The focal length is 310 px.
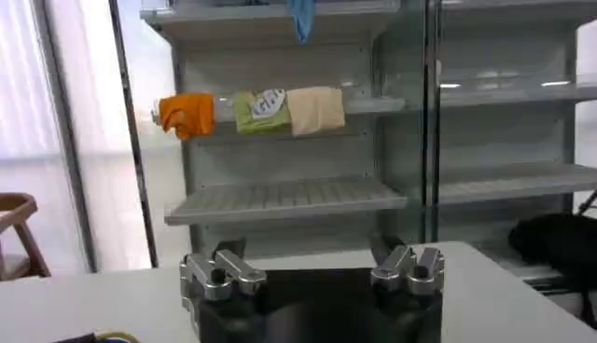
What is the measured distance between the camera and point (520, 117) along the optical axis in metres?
1.515

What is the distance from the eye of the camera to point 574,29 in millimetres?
1441

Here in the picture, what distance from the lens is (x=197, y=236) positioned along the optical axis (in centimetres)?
150.8

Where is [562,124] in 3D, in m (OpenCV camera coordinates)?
(1.303, -0.265, 1.525)

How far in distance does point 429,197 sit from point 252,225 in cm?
83.3

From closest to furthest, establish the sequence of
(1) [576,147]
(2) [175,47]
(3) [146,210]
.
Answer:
(3) [146,210] → (2) [175,47] → (1) [576,147]

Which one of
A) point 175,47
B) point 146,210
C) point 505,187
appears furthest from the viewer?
point 175,47

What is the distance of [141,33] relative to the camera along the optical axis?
1528 mm

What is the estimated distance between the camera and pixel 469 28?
1374mm

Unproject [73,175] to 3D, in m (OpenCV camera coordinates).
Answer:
(-1.253, -0.010, 1.674)

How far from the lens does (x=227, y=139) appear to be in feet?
4.784

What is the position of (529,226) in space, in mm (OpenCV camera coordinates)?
(1029, 224, 1384)

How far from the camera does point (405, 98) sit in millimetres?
1138

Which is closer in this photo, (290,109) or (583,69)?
(290,109)

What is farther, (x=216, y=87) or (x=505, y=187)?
(x=216, y=87)

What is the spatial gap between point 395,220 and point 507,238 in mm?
613

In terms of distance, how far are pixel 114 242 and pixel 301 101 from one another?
1.420 meters

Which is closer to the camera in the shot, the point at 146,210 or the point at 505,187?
the point at 146,210

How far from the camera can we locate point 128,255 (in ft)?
5.799

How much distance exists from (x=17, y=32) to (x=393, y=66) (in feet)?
6.097

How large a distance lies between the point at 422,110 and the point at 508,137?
0.826 metres

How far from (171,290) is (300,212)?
652 mm

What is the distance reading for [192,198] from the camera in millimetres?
1342
